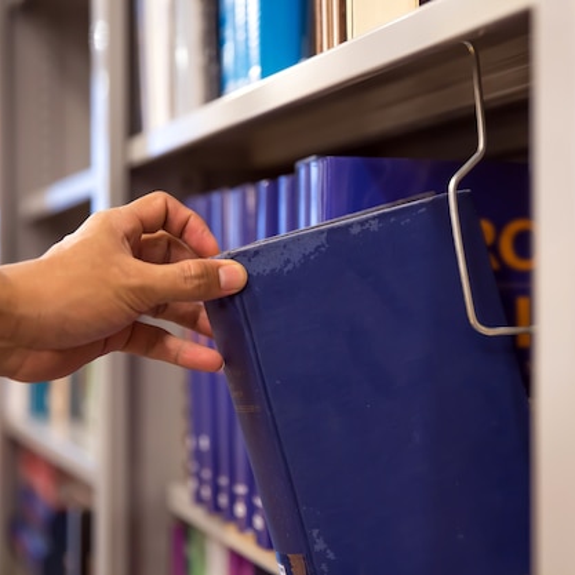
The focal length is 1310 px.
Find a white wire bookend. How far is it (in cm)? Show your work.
Position in the image: (457, 218)
Edges: (465, 42), (484, 334)
Apparent size = sqrt((484 - 465)**2 + (334 - 42)**2) = 293 px
Actual size ~ 16.0 cm
Distance from the camera = focal length * actual size / apparent size = 1310 * 16.0 / 293 = 71.5 cm
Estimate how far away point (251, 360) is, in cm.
74.2
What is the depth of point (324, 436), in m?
0.741
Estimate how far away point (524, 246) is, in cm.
82.4
